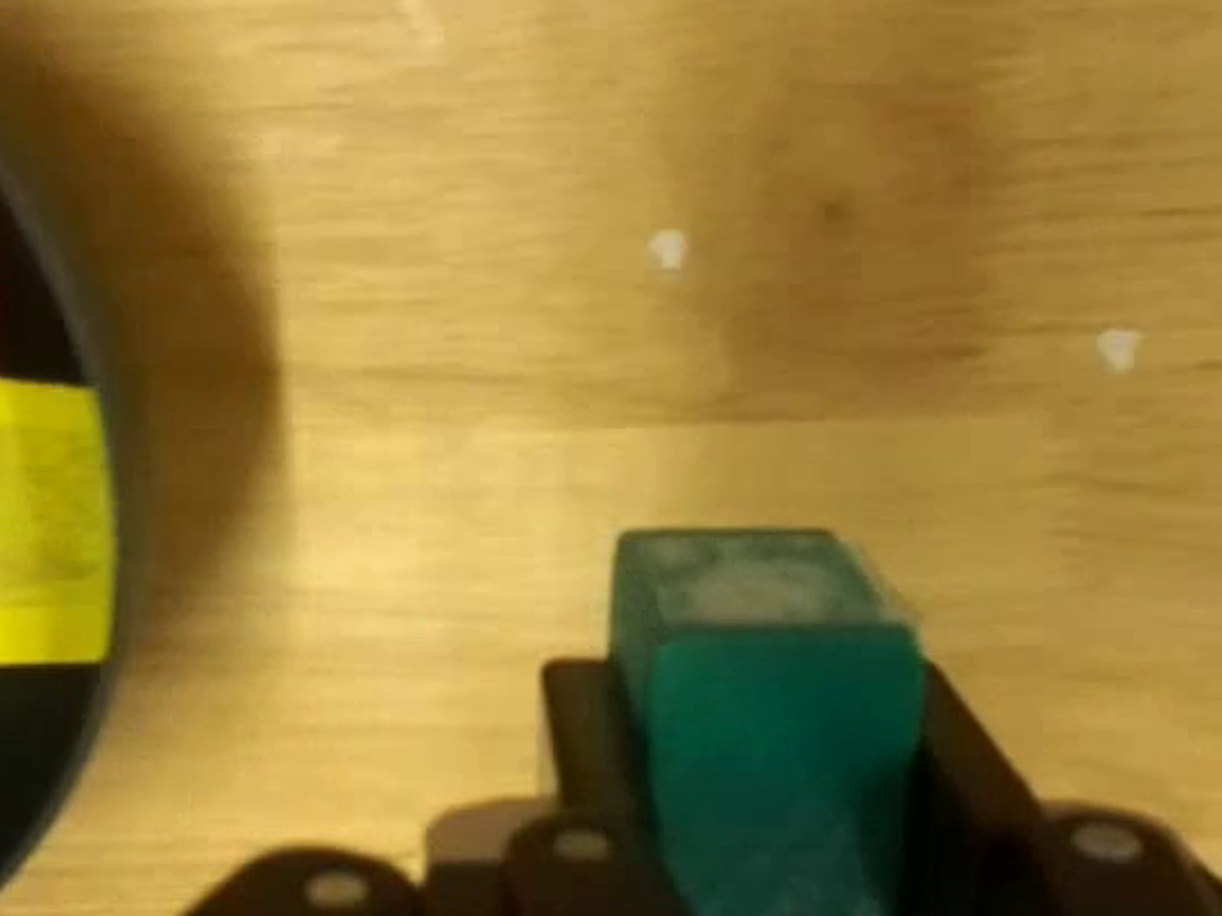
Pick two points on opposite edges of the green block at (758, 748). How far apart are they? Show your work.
Real size: about 2.5 cm
Opposite edges: (638, 748), (919, 748)
Apparent size = 919 - 638 = 281 px
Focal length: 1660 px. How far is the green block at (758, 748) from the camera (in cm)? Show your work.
Depth = focal length * real size / apparent size = 1660 * 2.5 / 281 = 14.8 cm
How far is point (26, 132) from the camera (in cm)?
27.3
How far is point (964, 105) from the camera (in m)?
0.253
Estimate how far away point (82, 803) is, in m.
0.317
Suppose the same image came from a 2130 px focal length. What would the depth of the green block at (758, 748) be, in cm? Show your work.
Depth = focal length * real size / apparent size = 2130 * 2.5 / 281 = 19.0 cm
